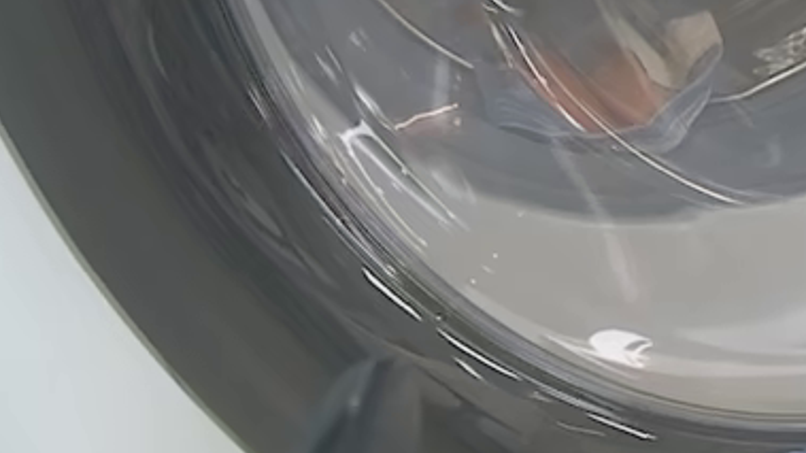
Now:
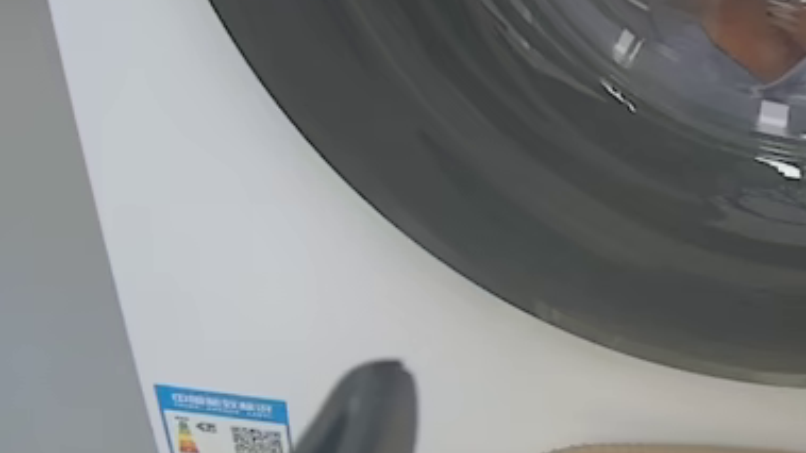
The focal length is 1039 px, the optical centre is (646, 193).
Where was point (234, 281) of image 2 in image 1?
[55, 370]
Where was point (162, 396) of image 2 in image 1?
out of view
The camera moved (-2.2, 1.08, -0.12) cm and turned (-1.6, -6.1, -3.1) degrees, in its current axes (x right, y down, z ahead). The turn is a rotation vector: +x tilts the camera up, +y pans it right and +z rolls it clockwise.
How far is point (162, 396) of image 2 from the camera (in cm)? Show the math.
Same point in image 1: out of view, so can't triangulate
Depth ≈ 51.0 cm
